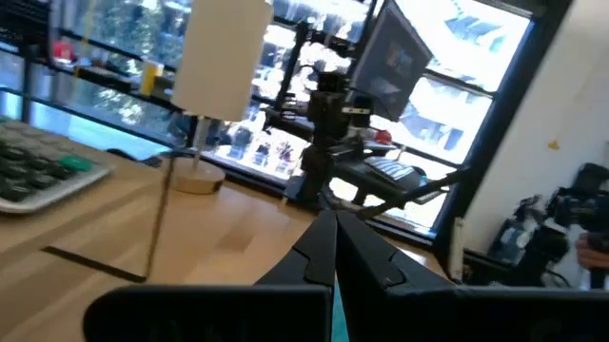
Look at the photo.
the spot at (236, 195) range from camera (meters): 0.74
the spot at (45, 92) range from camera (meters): 2.24
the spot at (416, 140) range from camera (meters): 2.86
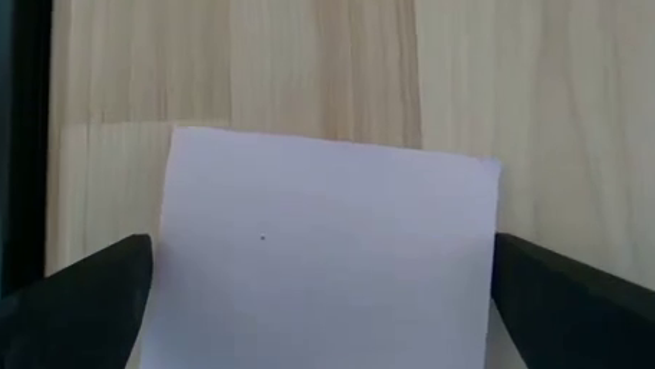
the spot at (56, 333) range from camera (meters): 0.07
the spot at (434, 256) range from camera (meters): 0.10
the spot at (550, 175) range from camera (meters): 0.11
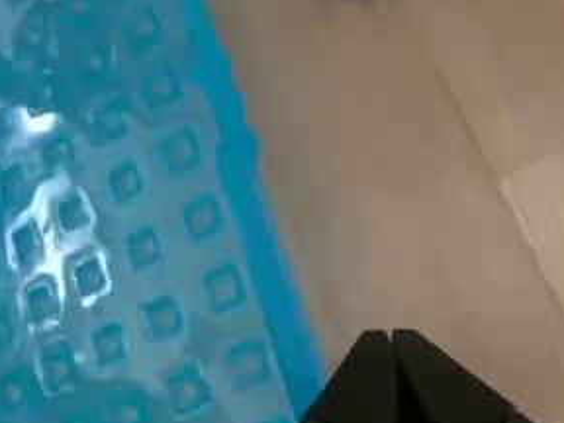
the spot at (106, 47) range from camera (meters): 0.18
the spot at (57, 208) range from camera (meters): 0.18
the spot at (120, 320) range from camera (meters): 0.16
